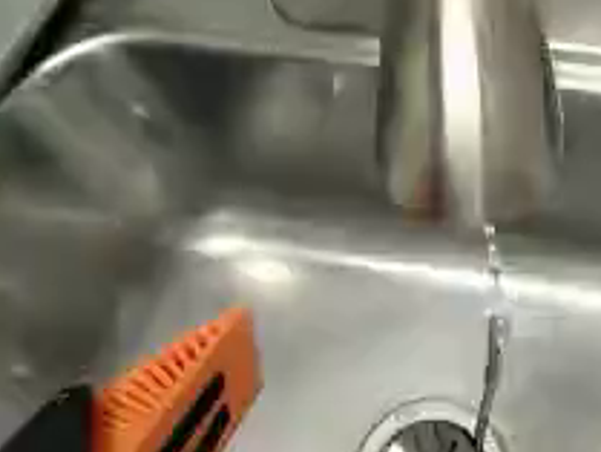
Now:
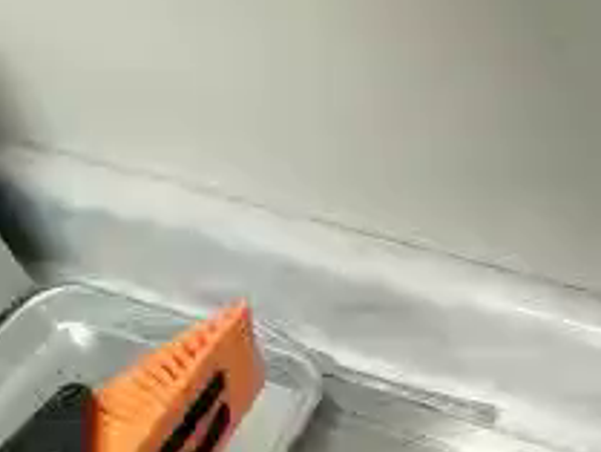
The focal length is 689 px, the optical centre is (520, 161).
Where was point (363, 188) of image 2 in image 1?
out of view
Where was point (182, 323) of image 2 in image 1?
out of view
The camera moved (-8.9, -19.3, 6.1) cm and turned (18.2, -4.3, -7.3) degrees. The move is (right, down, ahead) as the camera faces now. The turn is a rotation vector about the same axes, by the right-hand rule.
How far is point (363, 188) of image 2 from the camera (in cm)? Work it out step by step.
Match in image 1: out of view, so can't triangulate
Depth by eye ~ 42.0 cm
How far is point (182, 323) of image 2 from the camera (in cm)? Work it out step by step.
Match in image 1: out of view, so can't triangulate
Depth by eye ~ 48.9 cm
